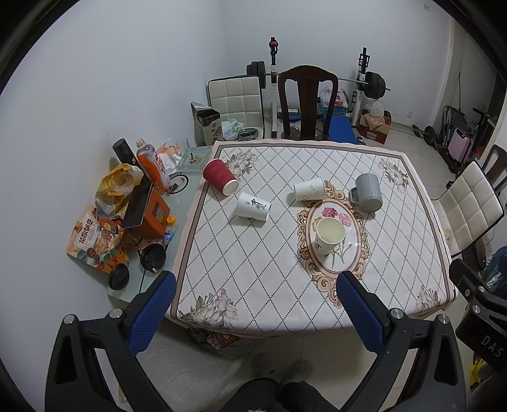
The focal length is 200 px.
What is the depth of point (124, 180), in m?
0.51
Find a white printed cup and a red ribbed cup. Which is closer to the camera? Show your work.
White printed cup: at (252, 206), depth: about 52.9 cm
Red ribbed cup: at (217, 173), depth: about 60.1 cm
Compare the depths: 52.9 < 60.1
Closer: white printed cup
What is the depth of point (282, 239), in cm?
52.9
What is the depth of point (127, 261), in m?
0.51
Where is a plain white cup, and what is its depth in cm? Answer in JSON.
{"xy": [330, 229], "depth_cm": 44.0}
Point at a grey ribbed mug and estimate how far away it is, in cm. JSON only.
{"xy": [367, 195], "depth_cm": 50.5}
